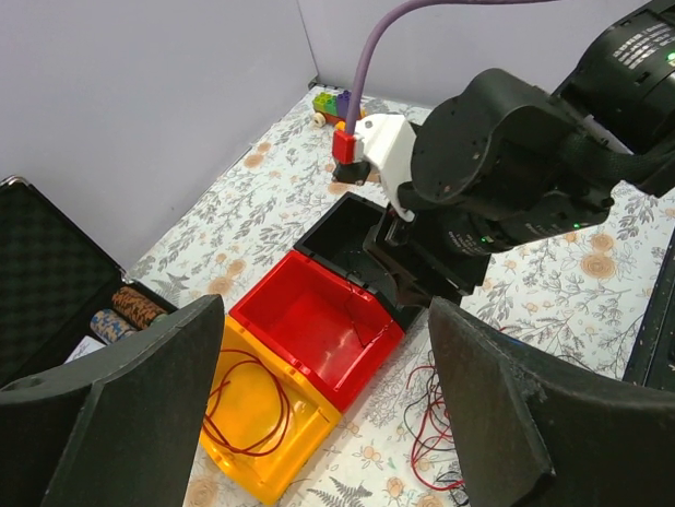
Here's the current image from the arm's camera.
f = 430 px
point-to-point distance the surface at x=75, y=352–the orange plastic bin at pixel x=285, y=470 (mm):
371
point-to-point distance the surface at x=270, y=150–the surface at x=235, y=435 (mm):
541
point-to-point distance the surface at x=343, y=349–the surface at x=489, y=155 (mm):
396
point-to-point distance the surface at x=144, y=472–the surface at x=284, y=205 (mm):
668
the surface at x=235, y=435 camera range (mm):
514
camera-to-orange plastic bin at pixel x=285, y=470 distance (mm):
446
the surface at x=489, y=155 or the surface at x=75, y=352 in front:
surface at x=489, y=155
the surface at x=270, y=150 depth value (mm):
849
